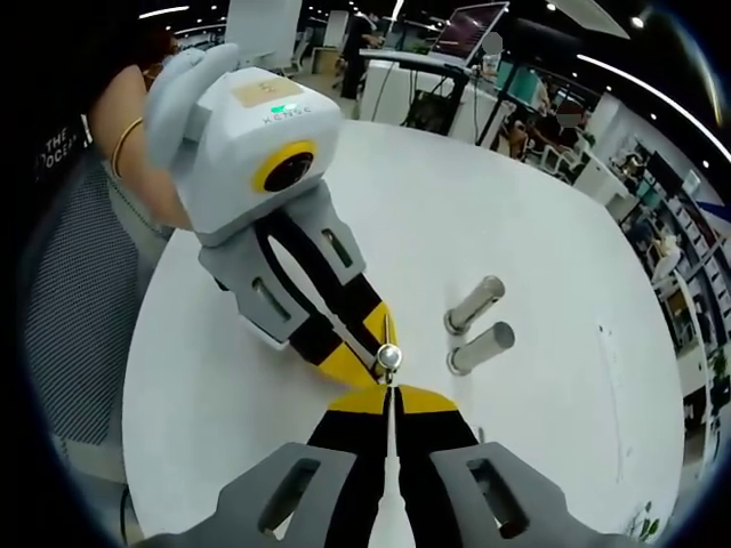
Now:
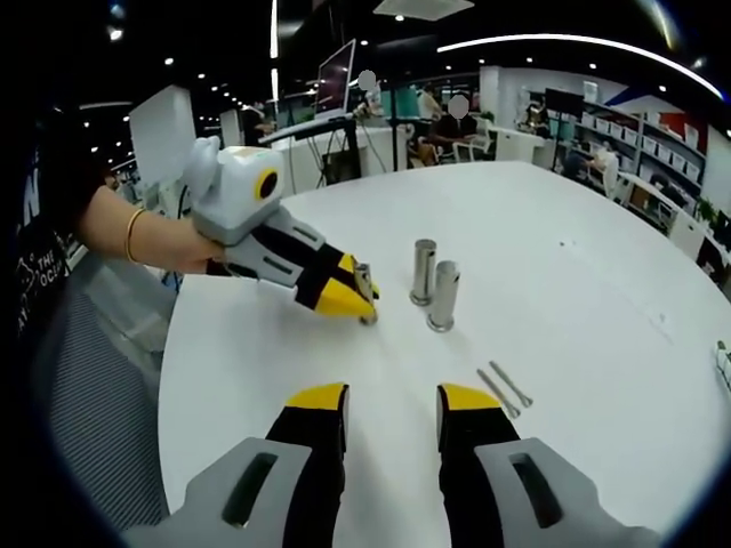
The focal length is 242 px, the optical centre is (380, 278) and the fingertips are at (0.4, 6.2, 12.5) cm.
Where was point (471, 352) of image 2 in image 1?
[471, 406]
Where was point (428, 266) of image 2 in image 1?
[484, 307]
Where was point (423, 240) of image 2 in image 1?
[493, 279]
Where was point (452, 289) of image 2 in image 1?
[492, 352]
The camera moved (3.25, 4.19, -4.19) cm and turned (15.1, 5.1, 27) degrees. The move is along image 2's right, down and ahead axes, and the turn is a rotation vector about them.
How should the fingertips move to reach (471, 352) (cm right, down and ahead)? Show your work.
In image 1: (471, 406)
Lens distortion: too large to triangulate
Depth by eye ≈ 18.9 cm
Right of the camera ≈ 7.7 cm
Down from the camera ≈ 6.3 cm
From the fingertips = (right, down, depth) − fingertips = (7.7, 6.3, 18.9) − (0.4, 6.2, 12.5) = (7.3, 0.1, 6.4) cm
Between the fingers? no
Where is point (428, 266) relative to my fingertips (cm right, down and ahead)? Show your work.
In image 1: (484, 307)
Lens distortion: small
Corrected for the turn = (484, 307) rotated by (-15.1, -5.1, -27) degrees = (480, 323)
Shift in y = 323 − 266 = 57 px
Pixels from centre = 323 − 278 = 45 px
Depth = (focal length × move down − pixels from centre × move ahead) ÷ shift = (242 × 4.19 − 45 × (-4.19)) ÷ 57 = (1013.98 − (-188.55)) ÷ 57 = 1202.53 ÷ 57 = 21.1 cm
Right of the camera = (x − centre x) × depth ÷ focal length = (428 − 380) × 21.1 ÷ 242 = 4.2 cm
Down from the camera = (y − centre y) × depth ÷ focal length = (266 − 278) × 21.1 ÷ 242 = -1.0 cm
From the fingertips = (right, down, depth) − fingertips = (4.2, -1.0, 21.1) − (0.4, 6.2, 12.5) = (3.8, -7.2, 8.6) cm
Between the fingers? no
